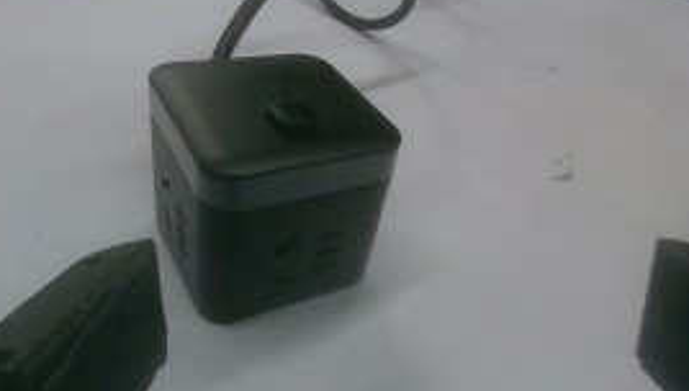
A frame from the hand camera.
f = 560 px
Which is farther away in this picture, the cube near (271, 181) or the point at (93, 340)?
Of the two, the cube near (271, 181) and the point at (93, 340), the farther is the cube near (271, 181).
Camera distance of the point at (595, 119) (centimetres)?
Along the camera's viewing axis, the point at (595, 119) is 32.1 cm out.
What's the camera-distance offset of the point at (278, 271) beyond the point at (65, 330) (centimetres)?
From the viewpoint, the point at (278, 271) is farther than the point at (65, 330) by approximately 10.1 cm.
Which one is closer to the lens, the point at (137, 263) or the point at (314, 284), in this image?
Comparing the point at (137, 263) and the point at (314, 284), the smaller distance from the camera belongs to the point at (137, 263).
Checking: how far is the point at (111, 335) from my camera right now (centimetres)?
The camera is separated from the point at (111, 335) by 6.9 cm.
Please estimate how far the point at (137, 263) lies from the cube near (271, 181). I need it in centimetres.
A straight line from the point at (137, 263) to the cube near (271, 181) would be 6.4 cm long.
Measure the point at (111, 335) to the point at (314, 284), straight line. I need it in centimetres.
Between the point at (111, 335) and the point at (314, 284), the distance is 10.8 cm.
